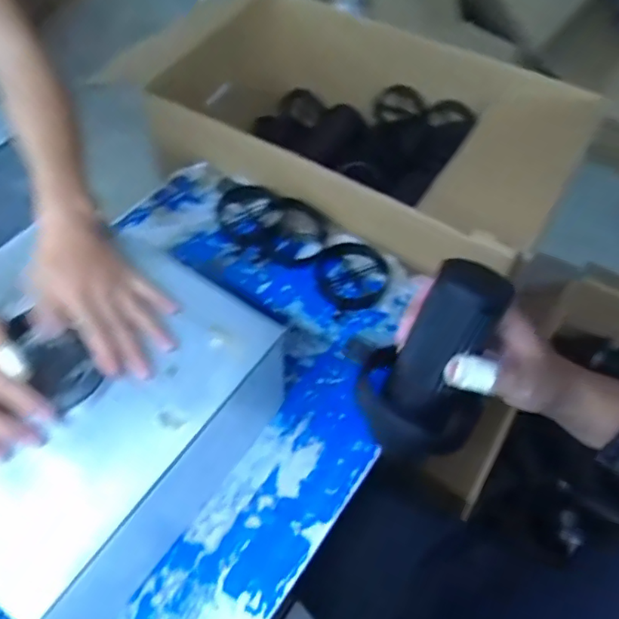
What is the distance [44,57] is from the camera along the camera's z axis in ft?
2.088

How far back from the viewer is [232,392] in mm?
496

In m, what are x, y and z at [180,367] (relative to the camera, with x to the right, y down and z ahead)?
(-0.117, 0.052, 0.500)

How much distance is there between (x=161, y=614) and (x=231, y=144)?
0.601 m

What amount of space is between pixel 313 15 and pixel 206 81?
19.55 inches

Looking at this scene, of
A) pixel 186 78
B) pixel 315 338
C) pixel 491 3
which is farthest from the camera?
pixel 491 3

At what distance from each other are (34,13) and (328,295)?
226.9 cm

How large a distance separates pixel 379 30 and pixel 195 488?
815 millimetres

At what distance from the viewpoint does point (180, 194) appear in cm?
84.5

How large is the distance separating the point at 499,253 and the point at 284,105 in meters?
0.719

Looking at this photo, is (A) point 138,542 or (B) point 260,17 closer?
(A) point 138,542

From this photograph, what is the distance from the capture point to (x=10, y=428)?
44.7 centimetres

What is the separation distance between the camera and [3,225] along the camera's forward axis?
83.5 centimetres

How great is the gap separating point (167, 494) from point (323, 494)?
0.168 m

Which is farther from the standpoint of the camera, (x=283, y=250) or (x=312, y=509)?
(x=283, y=250)

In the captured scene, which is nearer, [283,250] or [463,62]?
[283,250]

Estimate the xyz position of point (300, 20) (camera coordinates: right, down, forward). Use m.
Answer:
(-0.019, -0.571, 1.089)

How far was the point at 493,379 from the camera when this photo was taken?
378mm

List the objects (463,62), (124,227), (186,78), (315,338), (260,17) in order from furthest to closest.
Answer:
(186,78) → (260,17) → (463,62) → (124,227) → (315,338)

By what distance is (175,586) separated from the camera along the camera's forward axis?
54.4 centimetres

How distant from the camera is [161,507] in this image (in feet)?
1.934

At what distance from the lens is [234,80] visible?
1407 mm

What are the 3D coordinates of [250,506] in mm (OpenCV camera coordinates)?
(-62, 210, 589)
